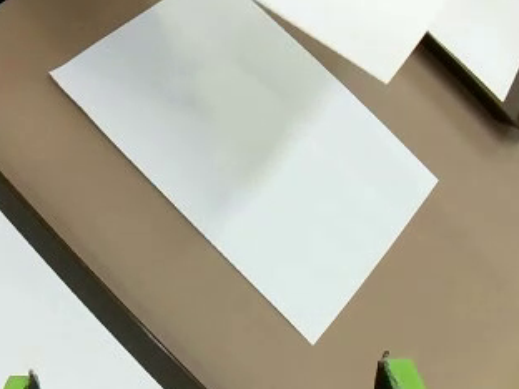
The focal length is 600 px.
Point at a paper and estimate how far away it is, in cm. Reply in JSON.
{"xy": [253, 140], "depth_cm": 49.3}
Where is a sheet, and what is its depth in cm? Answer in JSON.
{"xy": [486, 24], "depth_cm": 63.6}
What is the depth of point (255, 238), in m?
0.461
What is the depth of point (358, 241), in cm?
48.3
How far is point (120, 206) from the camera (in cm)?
44.3
